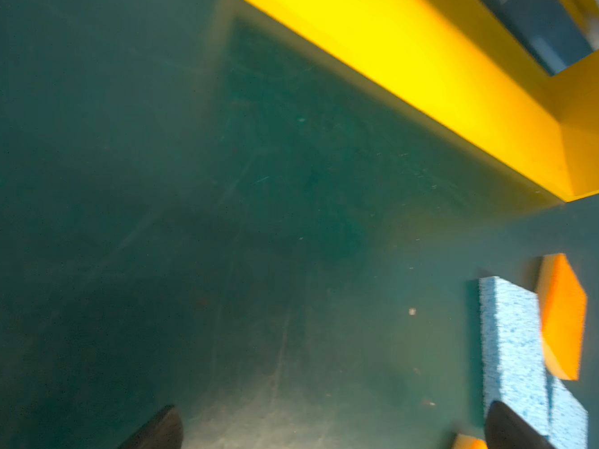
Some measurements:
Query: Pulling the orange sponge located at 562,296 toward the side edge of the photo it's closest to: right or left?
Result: right
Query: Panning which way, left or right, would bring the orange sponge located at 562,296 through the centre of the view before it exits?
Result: right
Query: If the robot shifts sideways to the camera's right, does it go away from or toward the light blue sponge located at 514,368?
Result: toward
